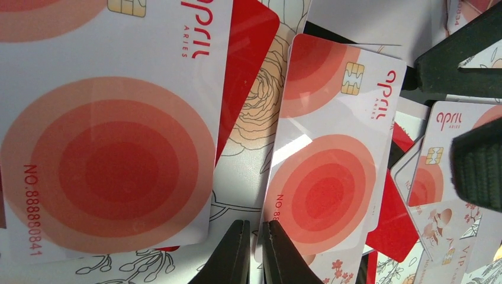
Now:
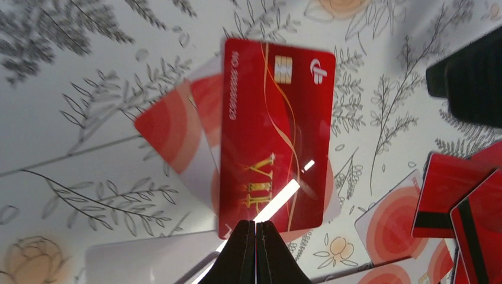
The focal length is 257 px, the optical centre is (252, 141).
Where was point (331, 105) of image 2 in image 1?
out of view
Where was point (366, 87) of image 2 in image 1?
out of view
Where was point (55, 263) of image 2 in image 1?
out of view
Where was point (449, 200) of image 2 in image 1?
out of view
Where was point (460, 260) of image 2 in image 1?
out of view
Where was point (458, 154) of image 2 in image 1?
out of view
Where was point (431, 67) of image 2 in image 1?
out of view
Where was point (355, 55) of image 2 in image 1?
out of view
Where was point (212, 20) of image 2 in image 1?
out of view
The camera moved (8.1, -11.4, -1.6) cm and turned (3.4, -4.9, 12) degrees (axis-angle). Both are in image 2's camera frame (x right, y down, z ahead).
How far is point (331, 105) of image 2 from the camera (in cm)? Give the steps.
In image 1: out of view, so can't triangulate
Depth by eye ~ 12.4 cm
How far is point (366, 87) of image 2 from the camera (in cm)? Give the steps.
In image 1: out of view, so can't triangulate
Depth by eye ~ 13.1 cm
